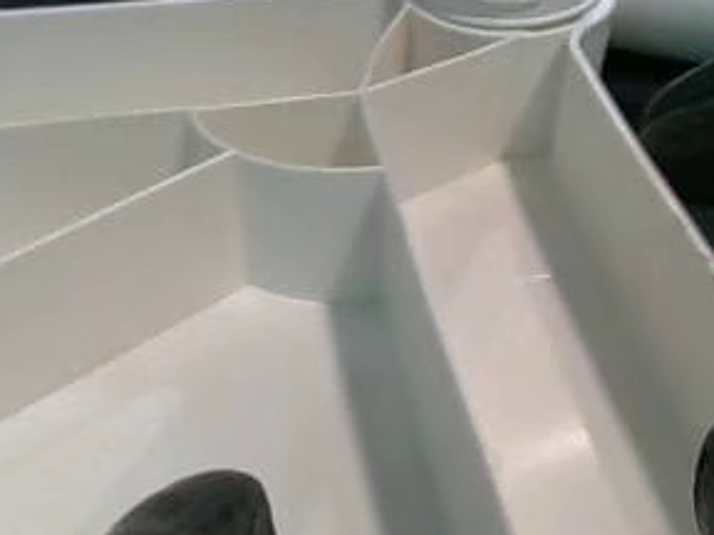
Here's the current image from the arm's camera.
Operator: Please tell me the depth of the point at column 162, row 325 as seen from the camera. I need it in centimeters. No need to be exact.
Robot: approximately 19 cm
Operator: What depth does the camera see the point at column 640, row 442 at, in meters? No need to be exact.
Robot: approximately 0.17 m
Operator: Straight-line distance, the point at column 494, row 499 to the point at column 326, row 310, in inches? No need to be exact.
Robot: approximately 3 in
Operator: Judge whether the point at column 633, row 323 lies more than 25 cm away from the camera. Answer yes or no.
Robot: no
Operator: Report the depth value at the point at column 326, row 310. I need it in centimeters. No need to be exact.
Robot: approximately 20 cm
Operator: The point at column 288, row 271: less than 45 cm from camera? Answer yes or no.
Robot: yes
